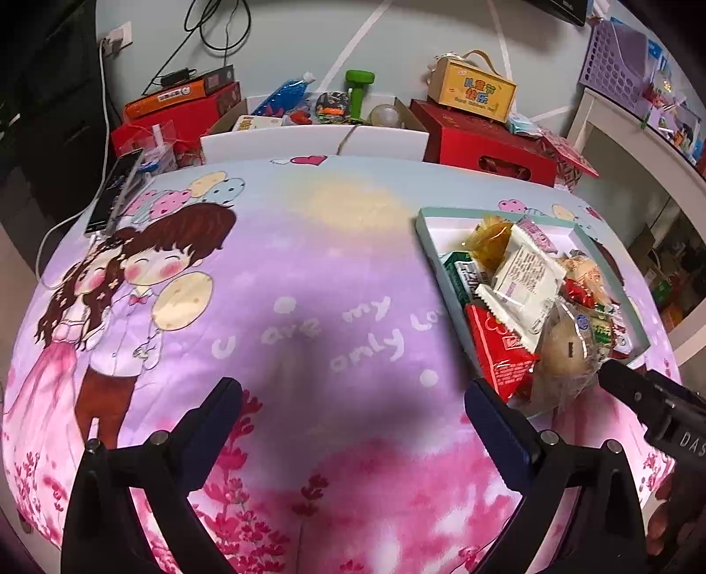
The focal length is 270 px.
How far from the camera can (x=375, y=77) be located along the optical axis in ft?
1.728

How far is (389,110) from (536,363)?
50.9cm

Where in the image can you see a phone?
(117, 190)

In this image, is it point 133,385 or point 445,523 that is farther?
point 133,385

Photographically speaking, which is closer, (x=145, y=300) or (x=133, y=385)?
(x=133, y=385)

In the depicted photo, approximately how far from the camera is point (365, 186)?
33.8 cm

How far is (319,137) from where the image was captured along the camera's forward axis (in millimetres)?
395

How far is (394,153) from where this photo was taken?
0.427 metres

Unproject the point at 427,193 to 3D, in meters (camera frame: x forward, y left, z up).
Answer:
(0.345, -0.106, 0.153)

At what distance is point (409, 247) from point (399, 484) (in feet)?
0.733

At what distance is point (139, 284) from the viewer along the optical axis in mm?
222

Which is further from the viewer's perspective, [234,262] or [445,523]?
[234,262]

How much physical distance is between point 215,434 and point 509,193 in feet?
1.638

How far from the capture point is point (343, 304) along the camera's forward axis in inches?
9.15

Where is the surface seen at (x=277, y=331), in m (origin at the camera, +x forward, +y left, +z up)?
(0.213, 0.060, -0.022)

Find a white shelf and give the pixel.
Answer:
(640,146)

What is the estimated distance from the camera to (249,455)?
157 millimetres

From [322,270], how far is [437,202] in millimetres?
196

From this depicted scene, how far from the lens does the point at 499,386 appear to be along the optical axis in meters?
0.151
